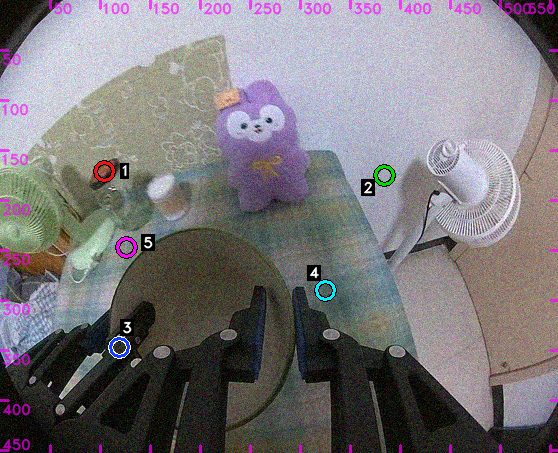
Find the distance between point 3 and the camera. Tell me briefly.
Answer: About 83 millimetres.
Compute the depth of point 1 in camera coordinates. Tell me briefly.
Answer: I'd estimate 273 millimetres.
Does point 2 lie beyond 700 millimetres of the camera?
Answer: No.
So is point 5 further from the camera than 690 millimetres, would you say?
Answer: No.
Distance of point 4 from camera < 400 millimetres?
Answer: Yes.
